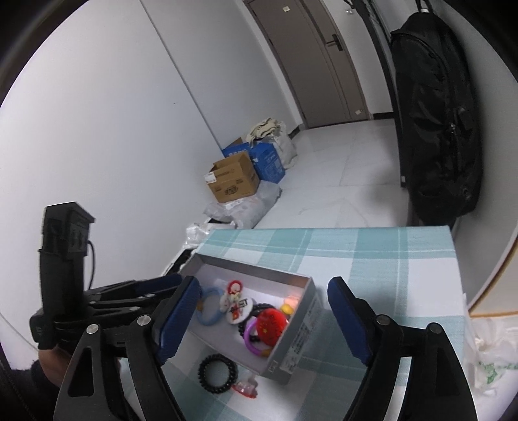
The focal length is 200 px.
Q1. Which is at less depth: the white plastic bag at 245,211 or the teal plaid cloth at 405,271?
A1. I'd say the teal plaid cloth.

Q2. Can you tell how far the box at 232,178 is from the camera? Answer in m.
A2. About 1.126 m.

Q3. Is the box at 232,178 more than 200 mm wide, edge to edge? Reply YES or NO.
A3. YES.

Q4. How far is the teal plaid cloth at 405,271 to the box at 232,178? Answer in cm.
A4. Roughly 105.3 cm.

